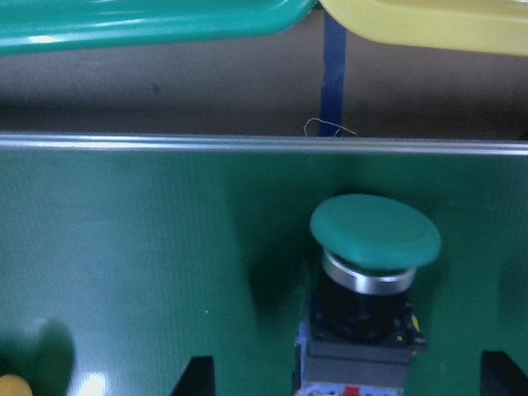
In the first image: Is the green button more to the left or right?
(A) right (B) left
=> (A) right
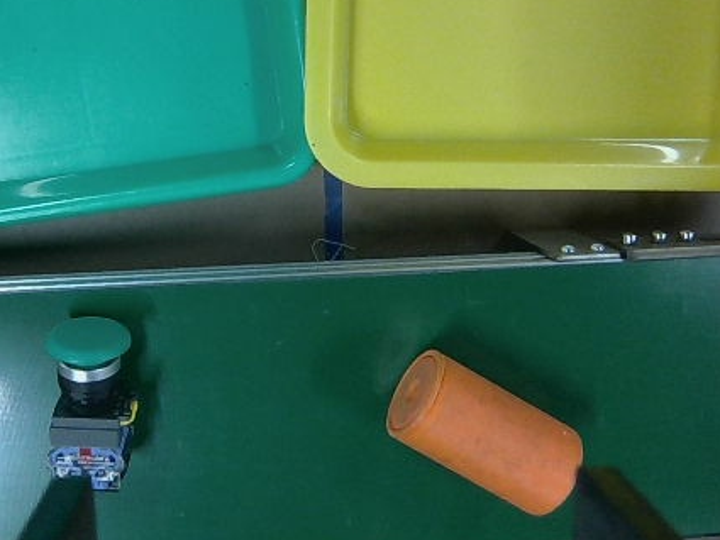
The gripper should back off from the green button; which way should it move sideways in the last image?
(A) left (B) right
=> (B) right
